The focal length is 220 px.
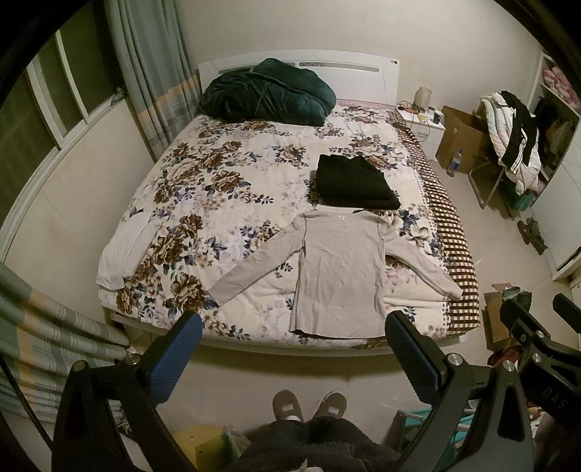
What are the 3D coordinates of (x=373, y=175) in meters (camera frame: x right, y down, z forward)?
(0.370, -0.312, 0.909)

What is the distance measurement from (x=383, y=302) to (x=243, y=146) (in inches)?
43.19

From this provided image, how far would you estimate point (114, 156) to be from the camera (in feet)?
3.397

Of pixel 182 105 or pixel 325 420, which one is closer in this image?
pixel 325 420

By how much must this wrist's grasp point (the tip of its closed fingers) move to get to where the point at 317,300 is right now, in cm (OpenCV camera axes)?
(9.4, 15.0, 59.6)

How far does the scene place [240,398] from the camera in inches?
35.78

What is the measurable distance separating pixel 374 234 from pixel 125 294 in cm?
106.2

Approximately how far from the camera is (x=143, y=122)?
1152mm

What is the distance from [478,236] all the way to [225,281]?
6.236 feet

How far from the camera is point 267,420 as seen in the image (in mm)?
846

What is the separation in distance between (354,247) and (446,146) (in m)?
1.838

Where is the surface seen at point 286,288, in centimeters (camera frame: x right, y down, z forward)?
(-1.2, 14.8, 75.7)

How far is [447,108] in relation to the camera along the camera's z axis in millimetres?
1498

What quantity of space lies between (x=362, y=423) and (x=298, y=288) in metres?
0.806

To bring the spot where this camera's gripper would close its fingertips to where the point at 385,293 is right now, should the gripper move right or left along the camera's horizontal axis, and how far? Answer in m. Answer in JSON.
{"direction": "right", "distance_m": 0.331}

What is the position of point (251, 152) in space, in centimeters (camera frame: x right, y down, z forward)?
(-21.3, -51.9, 115.6)

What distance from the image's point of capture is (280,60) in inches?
55.02

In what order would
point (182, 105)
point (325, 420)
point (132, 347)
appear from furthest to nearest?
point (182, 105), point (132, 347), point (325, 420)

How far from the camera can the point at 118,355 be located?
2.967ft

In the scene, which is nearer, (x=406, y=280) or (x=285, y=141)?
(x=406, y=280)

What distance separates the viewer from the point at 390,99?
5.101 feet

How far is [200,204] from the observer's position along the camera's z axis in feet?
3.167

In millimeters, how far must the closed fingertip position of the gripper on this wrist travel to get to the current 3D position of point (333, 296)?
630

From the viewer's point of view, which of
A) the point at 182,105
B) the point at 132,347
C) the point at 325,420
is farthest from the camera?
the point at 182,105

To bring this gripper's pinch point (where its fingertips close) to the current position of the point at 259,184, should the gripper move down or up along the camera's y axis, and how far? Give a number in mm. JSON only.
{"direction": "up", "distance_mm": 320}

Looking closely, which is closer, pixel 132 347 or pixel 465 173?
pixel 132 347

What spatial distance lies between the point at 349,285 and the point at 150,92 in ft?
5.723
